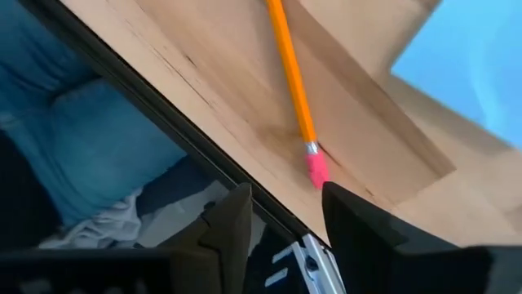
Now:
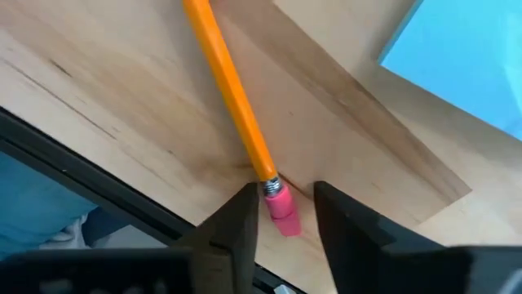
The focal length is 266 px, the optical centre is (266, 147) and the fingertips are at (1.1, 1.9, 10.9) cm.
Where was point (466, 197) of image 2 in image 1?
[452, 174]
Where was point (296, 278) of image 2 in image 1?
[321, 230]
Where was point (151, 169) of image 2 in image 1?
[232, 133]
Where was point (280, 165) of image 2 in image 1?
[319, 136]
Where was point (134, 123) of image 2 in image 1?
[228, 100]
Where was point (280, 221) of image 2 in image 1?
[313, 174]
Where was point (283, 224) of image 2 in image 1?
[315, 177]
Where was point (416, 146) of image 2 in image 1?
[417, 133]
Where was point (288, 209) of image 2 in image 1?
[320, 167]
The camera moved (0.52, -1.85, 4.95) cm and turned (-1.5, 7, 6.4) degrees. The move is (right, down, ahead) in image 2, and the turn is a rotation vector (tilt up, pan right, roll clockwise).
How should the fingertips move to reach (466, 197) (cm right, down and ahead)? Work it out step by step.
In image 1: (452, 174)
Lens distortion: small
Corrected for the turn = (452, 174) rotated by (1.5, -7, -6.4) degrees = (408, 148)
Disparity in x = 408 - 466 = -58 px
Pixels from centre = 408 - 266 = 142 px
Depth = (focal length * move right - pixels from centre * move ahead) / disparity = (266 * 0.52 - 142 * 4.95) / (-58) = (138.32 - 702.9) / (-58) = -564.58 / (-58) = 9.7 cm
Right of the camera ≈ 7.5 cm
Down from the camera ≈ 1.8 cm
Offset = (right, down, depth) - fingertips = (7.5, 1.8, 9.7) - (1.1, 1.9, 10.9) = (6.4, -0.1, -1.2) cm
If I closed now, would that point be between the fingertips? no
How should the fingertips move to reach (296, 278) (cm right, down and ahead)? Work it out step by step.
In image 1: (321, 230)
Lens distortion: small
Corrected for the turn = (321, 230) rotated by (1.5, -7, -6.4) degrees = (296, 216)
Disparity in y = 216 - 278 = -62 px
Pixels from centre = 216 - 147 = 69 px
Depth = (focal length * move down - pixels from centre * move ahead) / disparity = (266 * (-1.85) - 69 * 4.95) / (-62) = (-492.1 - 341.55) / (-62) = -833.65 / (-62) = 13.4 cm
Right of the camera = (x - centre x) * depth / focal length = (296 - 266) * 13.4 / 266 = 1.5 cm
Down from the camera = (y - centre y) * depth / focal length = (278 - 147) * 13.4 / 266 = 6.6 cm
Offset = (right, down, depth) - fingertips = (1.5, 6.6, 13.4) - (1.1, 1.9, 10.9) = (0.4, 4.7, 2.5) cm
If I closed now, would that point be between the fingertips? no
